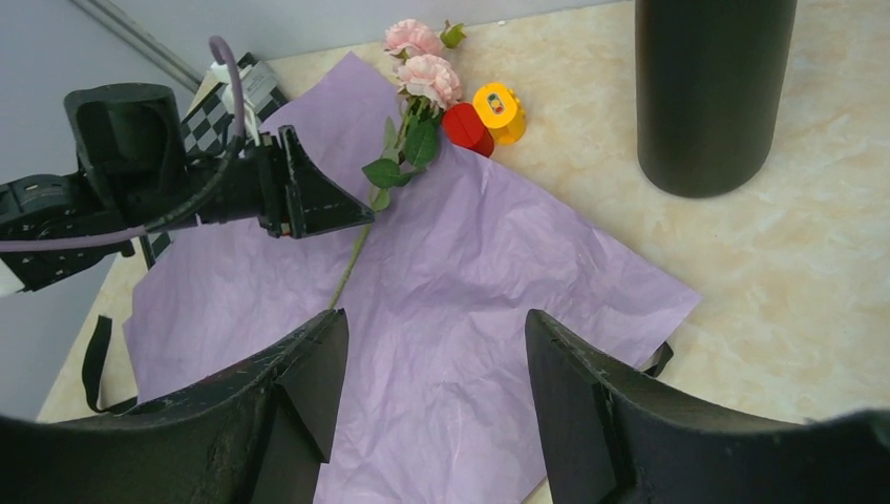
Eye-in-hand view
Query: The purple paper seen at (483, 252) — how far ahead of the fingertips along the approach axis in cm?
Result: 19 cm
Query: What is the lateral distance, with direction, from the gripper tips to the purple paper in cm?
Result: Right 4 cm
